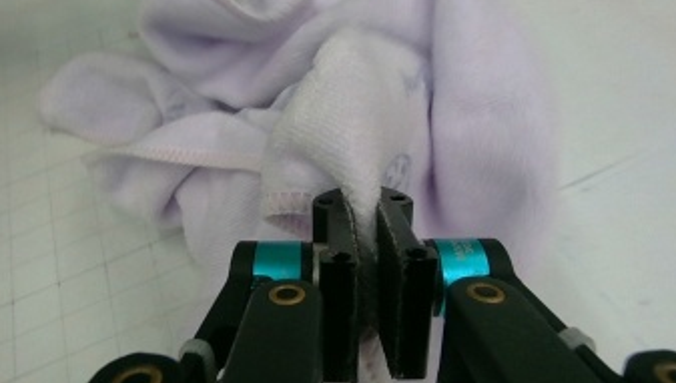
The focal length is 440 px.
What is the depth value of the spot at 239,283 (inches)? Format: JSON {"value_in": 3.2}
How much more distant than the spot at 436,109 is the spot at 17,247 (inches)? Format: JSON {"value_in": 2.1}
From the camera, how far is the spot at 165,49 (inches)? Format: JSON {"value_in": 8.8}
the depth at the spot at 99,27 (inches)? Format: JSON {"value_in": 13.0}
Q: distance between the spot at 436,109 and the spot at 15,179 (inches)? Format: JSON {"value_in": 9.7}
Report the depth value at the spot at 15,179. I need it in inches. Format: JSON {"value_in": 9.8}
Let me know the depth of the spot at 163,309. I need it in inches. Format: JSON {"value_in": 7.8}
